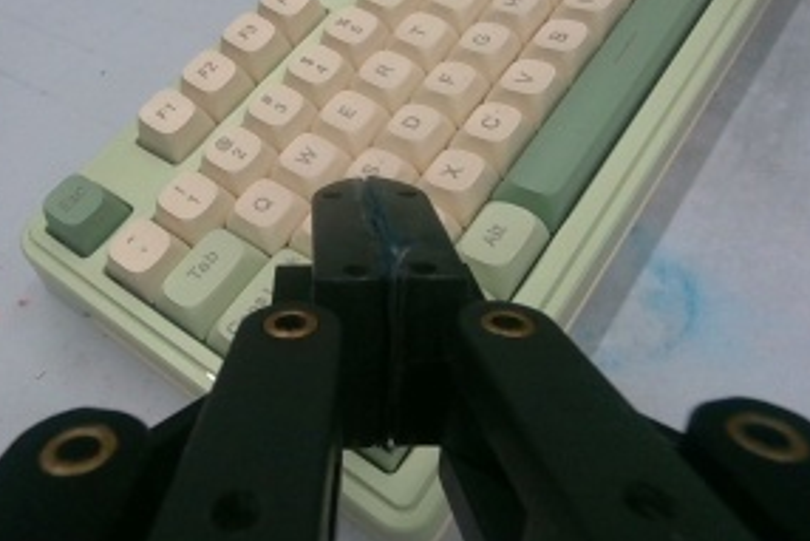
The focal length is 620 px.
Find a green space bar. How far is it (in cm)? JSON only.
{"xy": [545, 179], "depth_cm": 15.1}
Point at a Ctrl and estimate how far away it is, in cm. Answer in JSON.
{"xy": [86, 211], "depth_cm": 16.7}
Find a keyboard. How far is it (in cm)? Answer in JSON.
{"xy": [488, 66], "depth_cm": 17.6}
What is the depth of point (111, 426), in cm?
6.5
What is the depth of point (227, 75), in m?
0.186
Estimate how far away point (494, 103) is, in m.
0.166
